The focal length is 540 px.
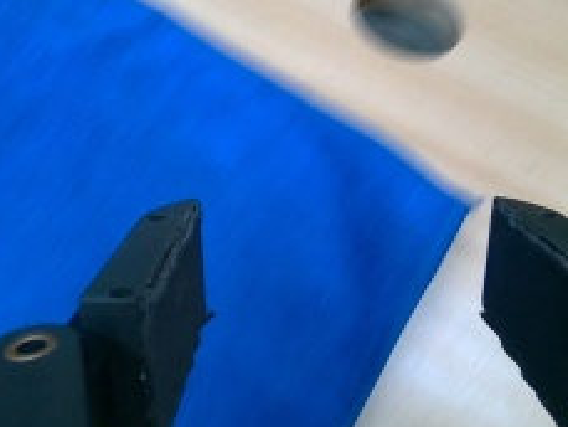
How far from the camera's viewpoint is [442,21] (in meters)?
0.246

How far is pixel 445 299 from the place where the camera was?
0.178 metres

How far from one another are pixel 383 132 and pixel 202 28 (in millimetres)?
85

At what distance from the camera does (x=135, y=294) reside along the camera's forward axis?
2.73 inches

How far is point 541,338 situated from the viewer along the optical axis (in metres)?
0.080

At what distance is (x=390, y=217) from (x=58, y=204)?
0.360 ft

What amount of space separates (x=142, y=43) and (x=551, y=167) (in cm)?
16.8

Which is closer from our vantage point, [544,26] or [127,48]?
[127,48]

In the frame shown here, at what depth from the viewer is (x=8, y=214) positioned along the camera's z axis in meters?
0.170

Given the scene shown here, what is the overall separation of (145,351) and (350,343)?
10.7 cm

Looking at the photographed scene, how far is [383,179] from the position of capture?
194mm

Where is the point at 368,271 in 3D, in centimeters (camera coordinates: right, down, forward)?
(2.8, 1.9, 17.8)

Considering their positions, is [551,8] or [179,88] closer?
[179,88]

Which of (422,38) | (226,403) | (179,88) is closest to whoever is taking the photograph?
(226,403)

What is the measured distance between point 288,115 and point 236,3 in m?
0.063

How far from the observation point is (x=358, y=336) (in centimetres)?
16.8

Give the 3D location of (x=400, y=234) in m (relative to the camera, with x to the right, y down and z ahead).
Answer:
(0.040, 0.007, 0.185)

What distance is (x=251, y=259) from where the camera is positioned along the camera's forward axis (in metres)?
0.175

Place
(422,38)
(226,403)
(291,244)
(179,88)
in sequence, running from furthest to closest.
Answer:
(422,38), (179,88), (291,244), (226,403)

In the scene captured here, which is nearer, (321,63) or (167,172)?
(167,172)

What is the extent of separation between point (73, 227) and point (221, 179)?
0.164 ft

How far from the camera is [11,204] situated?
0.561ft

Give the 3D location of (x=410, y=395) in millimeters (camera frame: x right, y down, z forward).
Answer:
(38, 55, 162)
